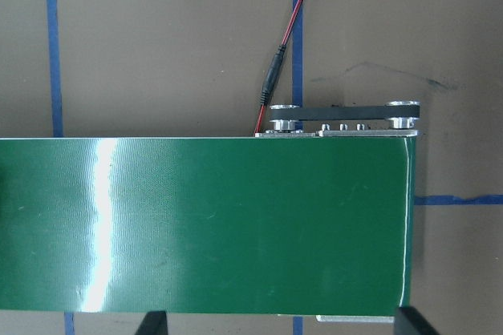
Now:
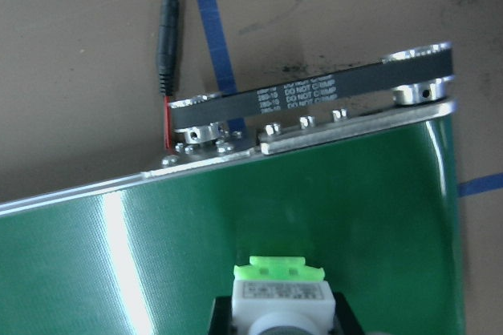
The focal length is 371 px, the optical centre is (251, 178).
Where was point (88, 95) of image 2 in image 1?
[218, 95]
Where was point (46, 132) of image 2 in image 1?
[187, 111]
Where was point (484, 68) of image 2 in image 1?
[446, 130]
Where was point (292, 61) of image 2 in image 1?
[337, 102]
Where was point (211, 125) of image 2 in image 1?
[290, 121]
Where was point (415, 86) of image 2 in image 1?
[400, 119]
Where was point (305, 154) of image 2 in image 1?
[339, 141]
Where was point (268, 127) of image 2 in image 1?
[323, 125]
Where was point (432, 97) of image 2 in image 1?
[407, 126]
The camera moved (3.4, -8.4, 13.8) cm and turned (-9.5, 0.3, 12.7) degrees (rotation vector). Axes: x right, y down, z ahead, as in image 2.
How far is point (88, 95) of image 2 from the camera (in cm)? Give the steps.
Match in image 1: (218, 95)
Lens distortion: small
With the camera's turn undone = (218, 95) rotated by (9.5, -0.3, -12.7) degrees = (189, 38)
Disparity in x = 189 − 88 = 101 px
Pixels from centre = 189 − 251 = -62 px
Depth = (focal length × move right − pixels from centre × move ahead) ÷ disparity = (371 × 3.4 − (-62) × 13.8) ÷ 101 = (1261.4 − (-855.6)) ÷ 101 = 2117 ÷ 101 = 21.0 cm
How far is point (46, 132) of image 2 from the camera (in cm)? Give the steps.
Match in image 1: (187, 111)
Lens distortion: small
With the camera's turn undone = (187, 111) rotated by (9.5, -0.3, -12.7) degrees = (162, 62)
Disparity in x = 162 − 46 = 116 px
Pixels from centre = 162 − 251 = -89 px
Depth = (focal length × move right − pixels from centre × move ahead) ÷ disparity = (371 × 3.4 − (-89) × 13.8) ÷ 116 = (1261.4 − (-1228.2)) ÷ 116 = 2489.6 ÷ 116 = 21.5 cm
